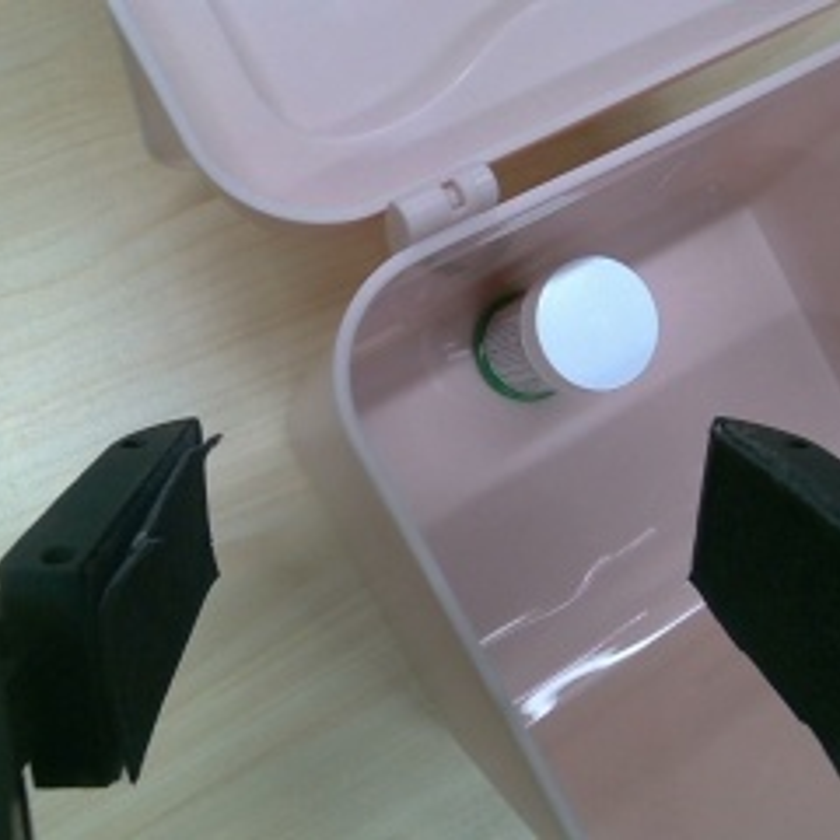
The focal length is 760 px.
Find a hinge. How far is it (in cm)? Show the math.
Location: (442, 194)
Opposite edges: (391, 229), (495, 179)
Size in the image = √((495 − 391)² + (229 − 179)²) = 115 px
Physical size ≈ 2.1 cm
Depth = focal length × physical size ÷ size in the image = 760 × 2.1 ÷ 115 = 13.9 cm
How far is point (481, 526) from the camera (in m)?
0.267
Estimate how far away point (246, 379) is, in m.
0.256
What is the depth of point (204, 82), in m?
0.152
